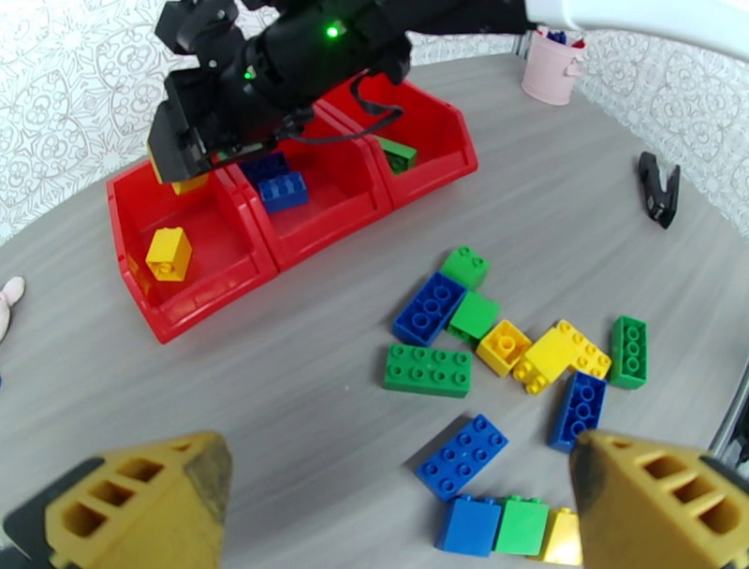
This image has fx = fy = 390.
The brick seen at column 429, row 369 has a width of 1.4 in.
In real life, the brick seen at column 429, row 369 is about 2.5 in long.
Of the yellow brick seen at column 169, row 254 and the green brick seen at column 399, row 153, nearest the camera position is the yellow brick.
